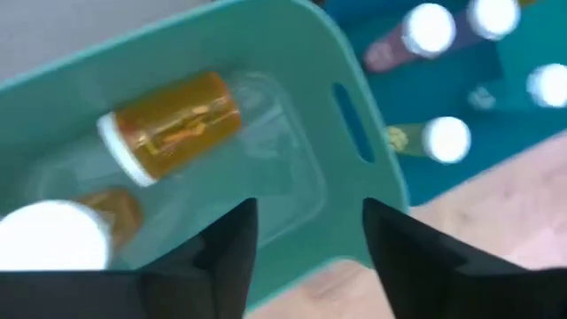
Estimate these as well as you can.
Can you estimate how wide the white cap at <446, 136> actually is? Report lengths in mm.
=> 28
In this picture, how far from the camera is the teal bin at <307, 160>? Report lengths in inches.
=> 8.2
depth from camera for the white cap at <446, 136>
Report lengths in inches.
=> 6.4
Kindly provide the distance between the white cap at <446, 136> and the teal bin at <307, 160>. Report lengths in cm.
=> 8.9
